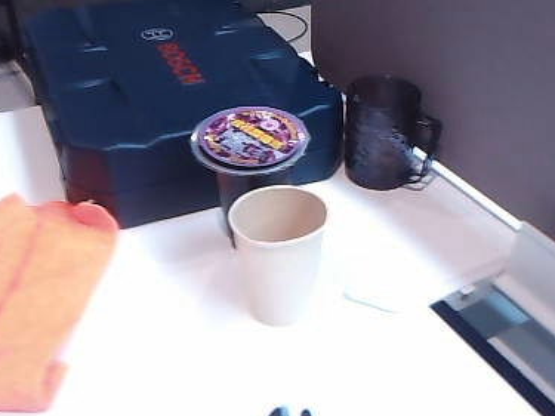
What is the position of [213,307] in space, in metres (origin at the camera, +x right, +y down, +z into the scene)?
(-0.051, 0.080, 0.564)

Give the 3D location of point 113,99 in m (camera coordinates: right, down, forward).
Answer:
(-0.159, -0.106, 0.674)

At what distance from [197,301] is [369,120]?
0.799 feet

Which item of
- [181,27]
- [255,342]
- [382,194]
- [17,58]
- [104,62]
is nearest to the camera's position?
[255,342]

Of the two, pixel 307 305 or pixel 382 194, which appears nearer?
pixel 307 305

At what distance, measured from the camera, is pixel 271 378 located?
504mm

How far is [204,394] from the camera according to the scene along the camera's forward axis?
49.4 centimetres

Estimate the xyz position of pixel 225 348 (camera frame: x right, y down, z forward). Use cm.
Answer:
(-3.8, 10.6, 52.8)

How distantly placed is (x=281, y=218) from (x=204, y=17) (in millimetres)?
417

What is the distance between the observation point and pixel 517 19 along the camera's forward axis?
535 mm

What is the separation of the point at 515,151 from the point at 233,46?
35.9 centimetres

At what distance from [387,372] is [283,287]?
99mm

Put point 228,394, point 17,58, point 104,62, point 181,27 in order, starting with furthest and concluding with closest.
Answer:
point 17,58, point 181,27, point 104,62, point 228,394

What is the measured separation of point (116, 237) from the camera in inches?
24.48

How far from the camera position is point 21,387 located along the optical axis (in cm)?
48.0

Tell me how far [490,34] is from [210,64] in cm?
31.1

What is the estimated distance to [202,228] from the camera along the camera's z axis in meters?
0.648

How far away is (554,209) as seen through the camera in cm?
56.5

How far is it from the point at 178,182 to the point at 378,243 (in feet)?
0.639

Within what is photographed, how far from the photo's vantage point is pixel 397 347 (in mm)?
522

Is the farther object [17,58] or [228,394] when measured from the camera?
[17,58]

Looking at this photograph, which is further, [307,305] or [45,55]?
[45,55]

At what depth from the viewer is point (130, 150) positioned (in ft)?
1.984
